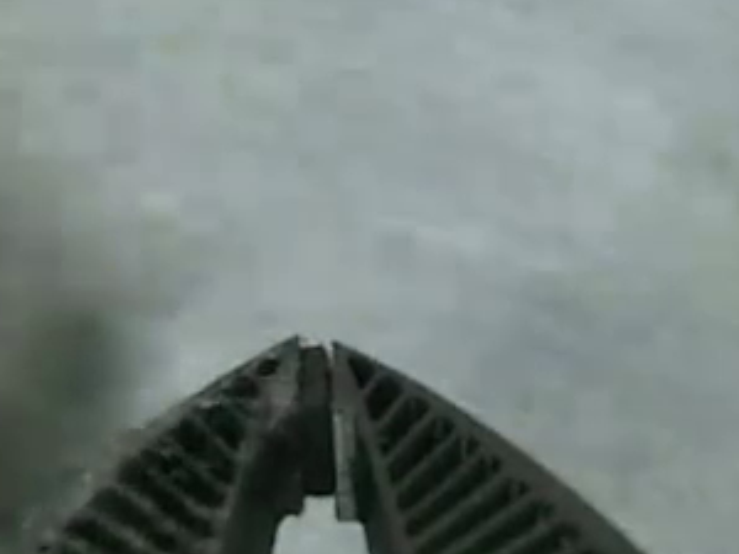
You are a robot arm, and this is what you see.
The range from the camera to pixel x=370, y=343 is 0.217 meters.
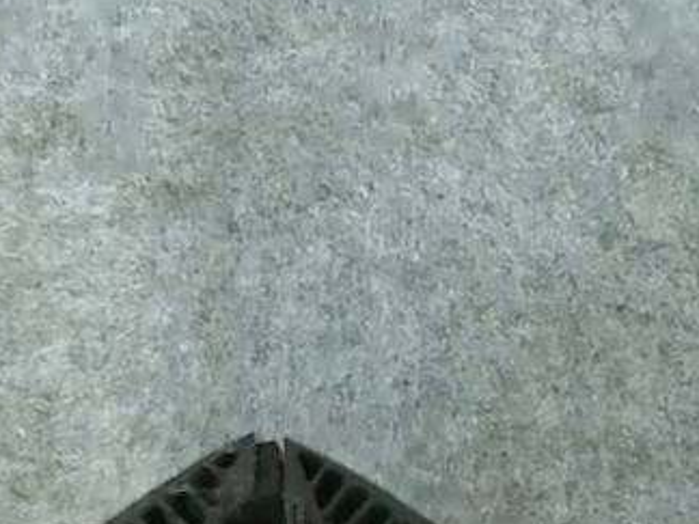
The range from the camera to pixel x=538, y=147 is 0.238 meters.
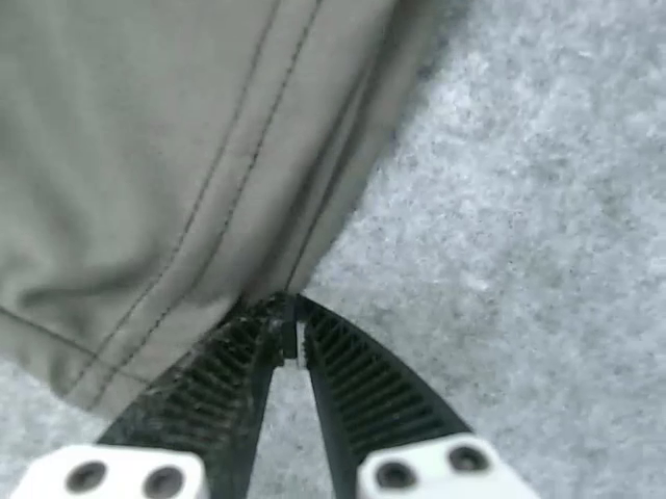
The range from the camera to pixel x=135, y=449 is 0.078 meters.
